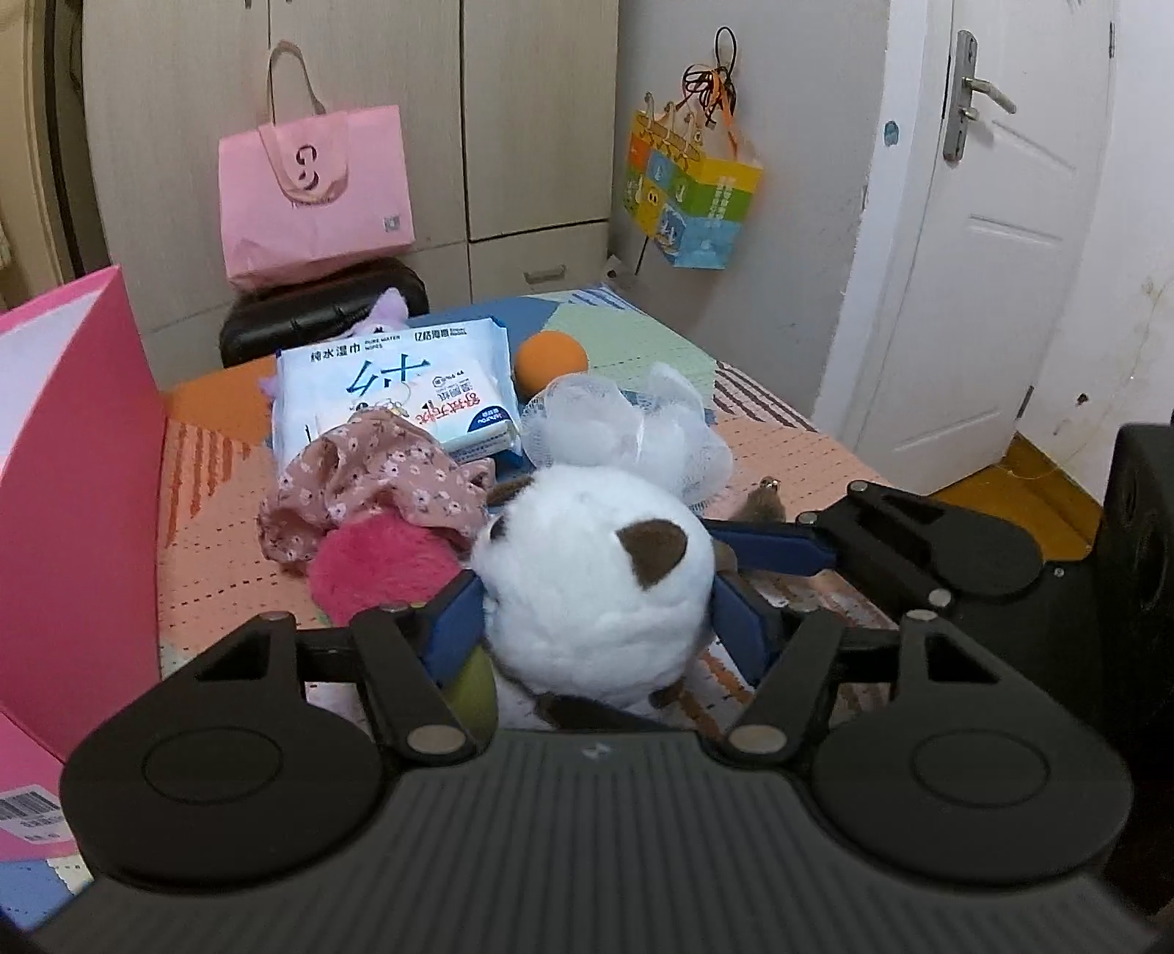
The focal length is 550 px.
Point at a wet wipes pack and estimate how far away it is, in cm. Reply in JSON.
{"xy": [397, 389], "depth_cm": 22.7}
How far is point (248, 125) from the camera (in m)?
0.65
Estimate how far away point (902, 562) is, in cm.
15.1
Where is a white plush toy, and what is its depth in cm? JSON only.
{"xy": [595, 580], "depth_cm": 13.3}
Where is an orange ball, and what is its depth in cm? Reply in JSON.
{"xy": [551, 356], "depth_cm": 28.5}
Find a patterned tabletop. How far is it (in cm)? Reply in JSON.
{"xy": [793, 455], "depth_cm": 28.4}
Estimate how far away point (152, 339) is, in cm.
74.4
